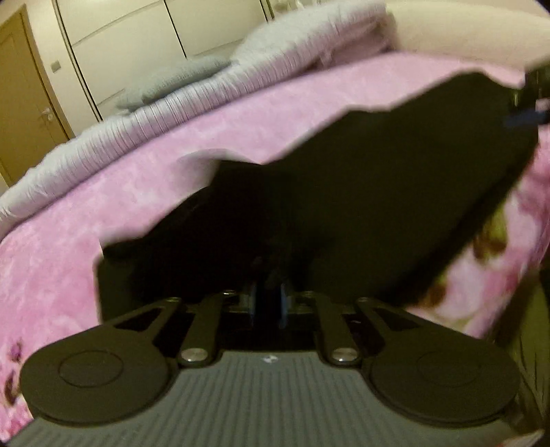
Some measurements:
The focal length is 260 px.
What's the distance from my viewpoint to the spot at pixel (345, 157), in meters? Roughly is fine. That's 0.25 m.
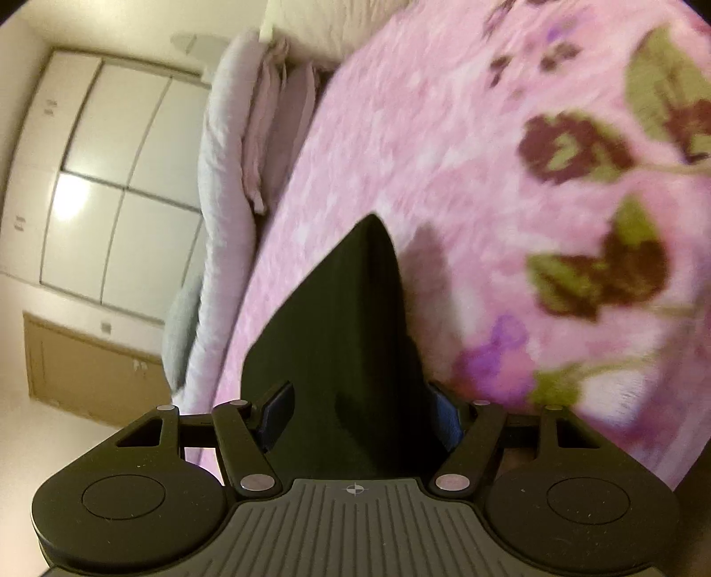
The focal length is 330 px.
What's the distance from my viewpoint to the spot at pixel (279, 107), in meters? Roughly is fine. That's 0.74 m.
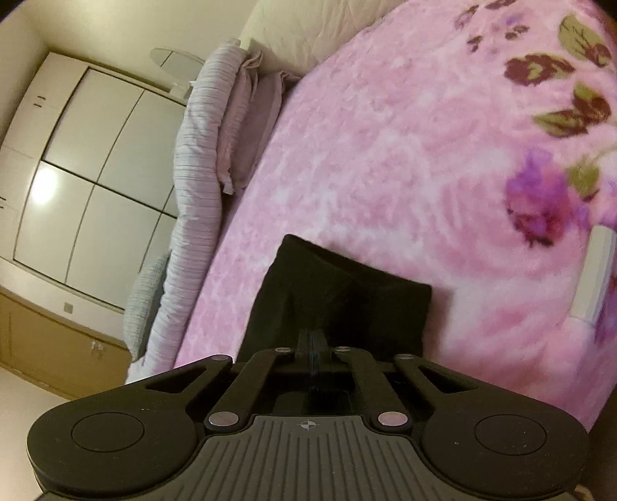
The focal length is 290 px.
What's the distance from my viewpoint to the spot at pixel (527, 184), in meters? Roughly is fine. That's 0.13 m.
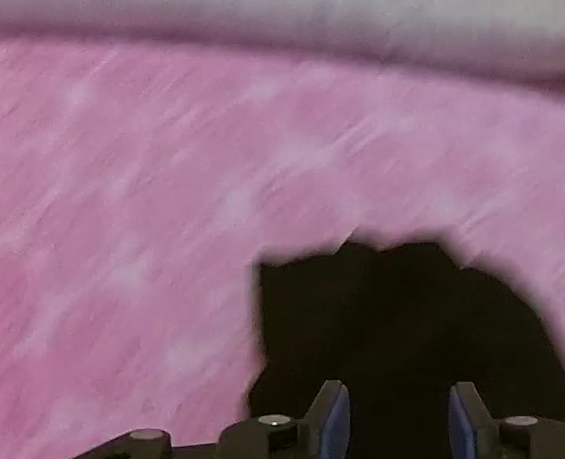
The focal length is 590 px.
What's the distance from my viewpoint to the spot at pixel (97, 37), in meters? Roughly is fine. That's 0.85 m.
